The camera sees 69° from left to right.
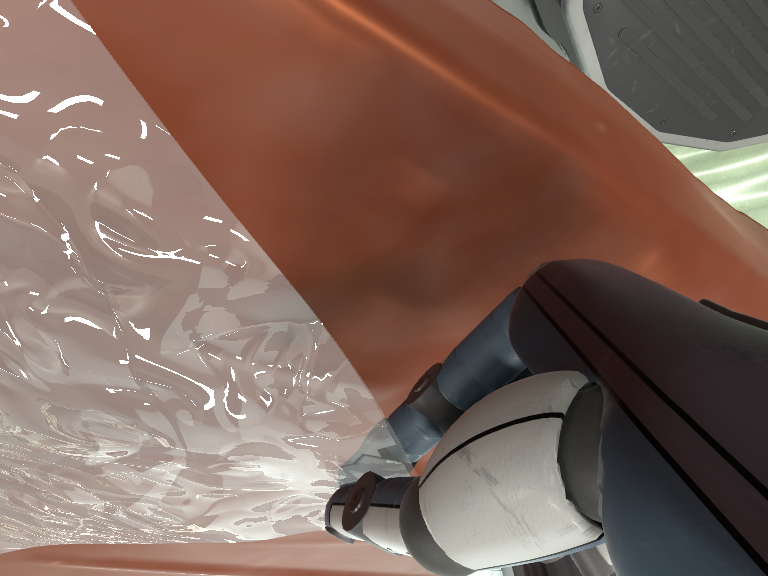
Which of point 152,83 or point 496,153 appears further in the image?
point 496,153

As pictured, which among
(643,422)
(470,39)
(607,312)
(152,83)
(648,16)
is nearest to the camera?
(643,422)

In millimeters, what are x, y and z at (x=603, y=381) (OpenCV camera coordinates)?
(29, 13, 74)

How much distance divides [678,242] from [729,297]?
0.037 meters

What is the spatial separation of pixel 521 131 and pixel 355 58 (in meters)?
0.044

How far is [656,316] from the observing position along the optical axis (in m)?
0.077

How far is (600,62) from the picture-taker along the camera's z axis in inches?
21.13

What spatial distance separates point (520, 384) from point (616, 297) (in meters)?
0.021

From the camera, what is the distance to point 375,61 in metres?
0.111

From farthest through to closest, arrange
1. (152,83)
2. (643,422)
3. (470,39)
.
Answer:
(470,39), (152,83), (643,422)

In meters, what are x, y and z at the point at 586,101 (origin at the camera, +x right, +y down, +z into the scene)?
(0.057, -0.052, 0.155)

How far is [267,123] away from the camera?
0.118 metres

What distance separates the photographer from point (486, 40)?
13.4cm

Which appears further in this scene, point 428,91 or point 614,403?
point 428,91

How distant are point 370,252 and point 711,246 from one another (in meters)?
0.110

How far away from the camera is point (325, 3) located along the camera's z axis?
10.2 centimetres

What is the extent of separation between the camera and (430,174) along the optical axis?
13.5cm

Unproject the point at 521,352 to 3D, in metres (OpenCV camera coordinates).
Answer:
(0.025, 0.012, 0.101)

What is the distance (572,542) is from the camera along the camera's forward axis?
0.249ft

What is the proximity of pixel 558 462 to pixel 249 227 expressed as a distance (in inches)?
3.70

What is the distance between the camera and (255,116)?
4.58 inches

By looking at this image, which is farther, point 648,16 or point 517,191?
point 648,16
